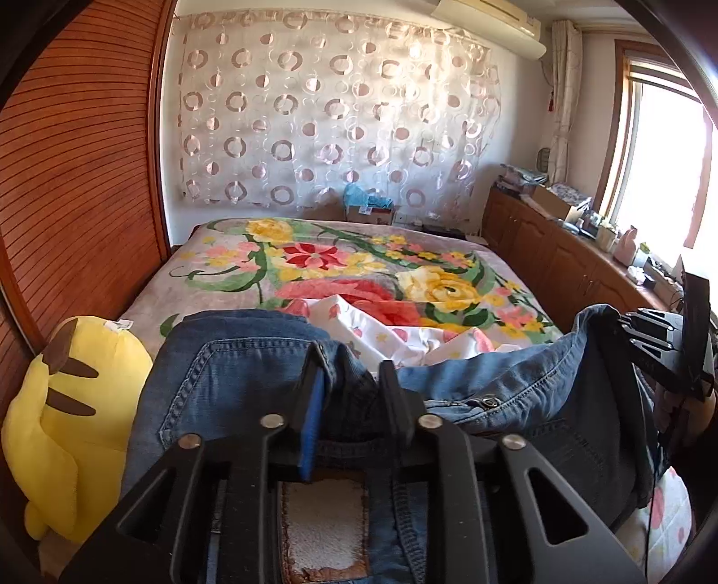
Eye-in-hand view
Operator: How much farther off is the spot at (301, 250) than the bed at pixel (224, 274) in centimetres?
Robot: How much farther the spot at (301, 250) is than the bed at pixel (224, 274) from the camera: 20.4 cm.
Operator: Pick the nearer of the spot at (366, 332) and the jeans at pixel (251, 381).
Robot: Of the two, the spot at (366, 332) and the jeans at pixel (251, 381), the one nearest the camera is the jeans at pixel (251, 381).
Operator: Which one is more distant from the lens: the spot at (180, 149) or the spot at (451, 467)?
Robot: When the spot at (180, 149) and the spot at (451, 467) are compared by camera distance, the farther is the spot at (180, 149).
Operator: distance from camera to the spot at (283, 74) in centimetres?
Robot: The estimated depth of the spot at (283, 74) from the camera is 116.8 cm.
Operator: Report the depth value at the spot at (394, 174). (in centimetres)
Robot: The camera's distance to the spot at (394, 174) comes out to 165.7 cm.
